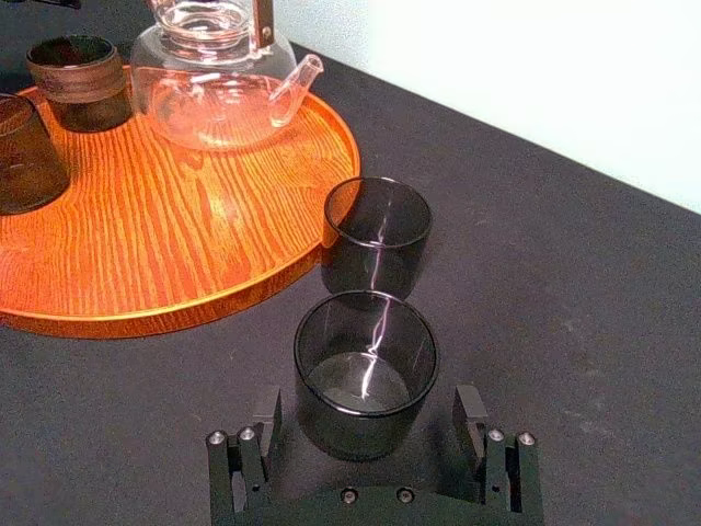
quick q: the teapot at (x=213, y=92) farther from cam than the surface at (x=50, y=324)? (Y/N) Y.
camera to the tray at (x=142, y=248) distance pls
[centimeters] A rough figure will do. 29 centimeters.
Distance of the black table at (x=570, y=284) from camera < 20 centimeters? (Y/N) N.
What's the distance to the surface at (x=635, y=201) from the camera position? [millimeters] 375 millimeters.
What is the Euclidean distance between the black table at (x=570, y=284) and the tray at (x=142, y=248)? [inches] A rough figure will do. 12 inches.
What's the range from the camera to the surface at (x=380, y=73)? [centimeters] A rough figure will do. 51 centimeters.
